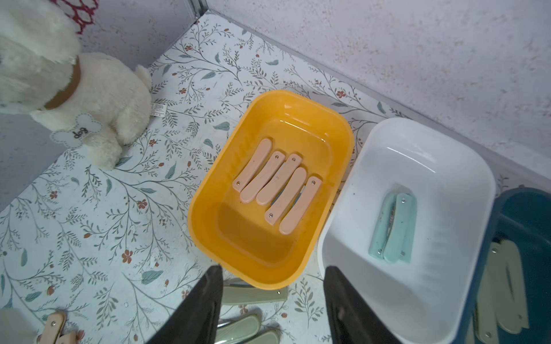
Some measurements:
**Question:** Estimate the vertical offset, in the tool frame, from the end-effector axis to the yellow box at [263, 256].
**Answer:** down by 15.3 cm

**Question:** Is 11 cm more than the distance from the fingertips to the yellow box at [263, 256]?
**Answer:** no

